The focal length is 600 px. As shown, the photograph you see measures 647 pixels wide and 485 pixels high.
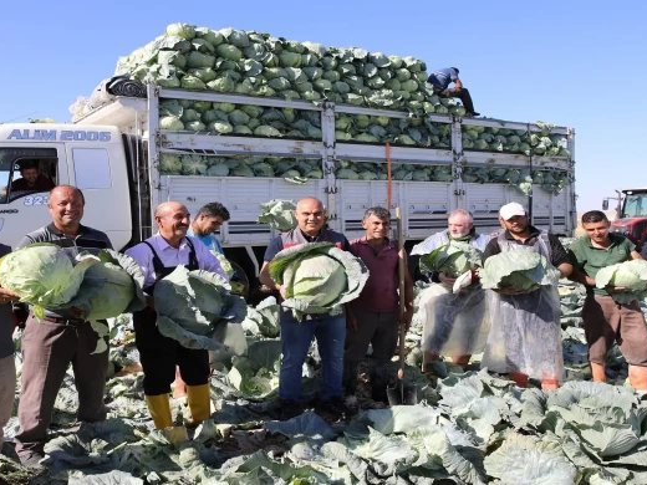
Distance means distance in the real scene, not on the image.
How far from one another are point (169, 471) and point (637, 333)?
401 centimetres

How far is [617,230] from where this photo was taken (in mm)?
16059

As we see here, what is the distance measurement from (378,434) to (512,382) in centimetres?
167

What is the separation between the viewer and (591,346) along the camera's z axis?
5.45 meters

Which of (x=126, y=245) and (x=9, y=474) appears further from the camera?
(x=126, y=245)

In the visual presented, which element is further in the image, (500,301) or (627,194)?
(627,194)

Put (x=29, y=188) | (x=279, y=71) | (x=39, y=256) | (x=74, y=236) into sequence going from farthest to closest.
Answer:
(x=279, y=71) > (x=29, y=188) > (x=74, y=236) > (x=39, y=256)

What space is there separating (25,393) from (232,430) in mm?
1422

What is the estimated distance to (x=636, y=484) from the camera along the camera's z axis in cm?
354

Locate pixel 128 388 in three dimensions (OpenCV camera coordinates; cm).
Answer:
(-166, 125, 512)

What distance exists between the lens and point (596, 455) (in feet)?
12.1

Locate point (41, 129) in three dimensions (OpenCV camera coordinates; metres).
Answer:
(-3.70, -1.48, 7.86)

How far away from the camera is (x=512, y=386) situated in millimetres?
4895

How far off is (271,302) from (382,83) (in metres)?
4.77

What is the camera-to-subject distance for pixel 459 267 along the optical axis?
17.6ft

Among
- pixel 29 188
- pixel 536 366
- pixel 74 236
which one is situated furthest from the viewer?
pixel 29 188

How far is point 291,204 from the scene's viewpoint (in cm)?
864

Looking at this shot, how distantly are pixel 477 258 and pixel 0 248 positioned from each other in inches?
146

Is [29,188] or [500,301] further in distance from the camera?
[29,188]

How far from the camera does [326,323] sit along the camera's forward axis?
15.2ft

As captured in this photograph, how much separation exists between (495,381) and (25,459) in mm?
3479

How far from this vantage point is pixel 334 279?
14.0 ft

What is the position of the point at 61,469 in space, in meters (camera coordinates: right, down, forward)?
(-1.56, 1.35, 3.57)
